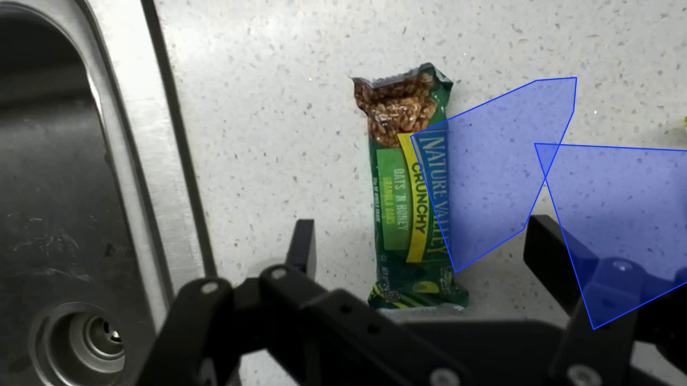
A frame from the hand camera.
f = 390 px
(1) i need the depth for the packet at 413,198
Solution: About 19.9 centimeters.
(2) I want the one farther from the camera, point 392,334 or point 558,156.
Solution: Point 558,156.
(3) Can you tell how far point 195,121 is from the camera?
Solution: About 22.8 centimeters.
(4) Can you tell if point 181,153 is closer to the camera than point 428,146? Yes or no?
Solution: No.
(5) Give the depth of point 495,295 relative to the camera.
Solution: About 22.9 centimeters.
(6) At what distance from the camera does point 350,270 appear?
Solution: About 23.4 centimeters.
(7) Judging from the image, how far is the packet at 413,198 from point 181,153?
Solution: About 13.7 centimeters.
